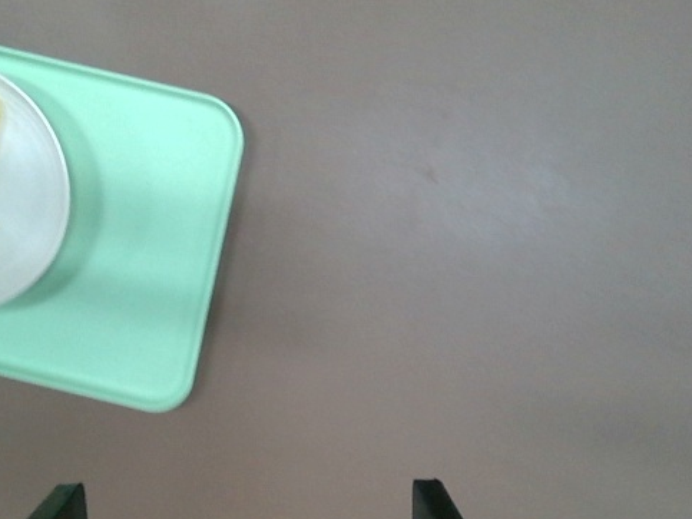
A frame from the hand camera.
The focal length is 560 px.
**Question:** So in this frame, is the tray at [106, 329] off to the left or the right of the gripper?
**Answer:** left

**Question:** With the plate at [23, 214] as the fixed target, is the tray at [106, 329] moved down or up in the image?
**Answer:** up

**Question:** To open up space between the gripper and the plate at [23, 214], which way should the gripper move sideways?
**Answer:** right

